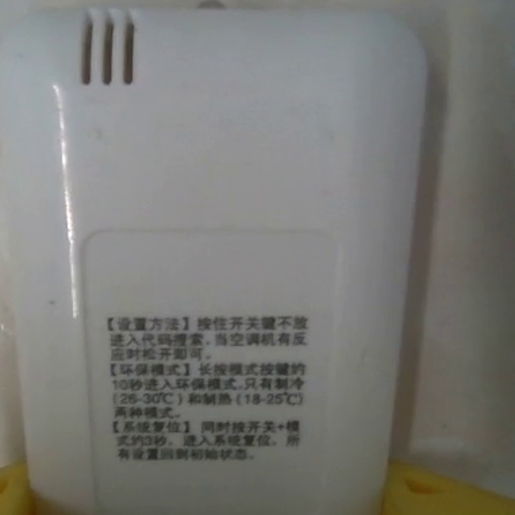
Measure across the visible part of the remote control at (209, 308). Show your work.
Real size ≈ 5.1 cm
Edges: (14, 308), (404, 308)
Size in the image = 404 − 14 = 390 px
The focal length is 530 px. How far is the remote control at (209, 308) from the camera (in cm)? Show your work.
Depth = focal length × real size ÷ size in the image = 530 × 5.1 ÷ 390 = 6.9 cm
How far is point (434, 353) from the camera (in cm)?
8.8
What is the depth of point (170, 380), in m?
0.07
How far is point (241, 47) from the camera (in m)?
0.06
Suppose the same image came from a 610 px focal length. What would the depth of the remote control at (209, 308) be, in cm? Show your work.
Depth = focal length × real size ÷ size in the image = 610 × 5.1 ÷ 390 = 8.0 cm
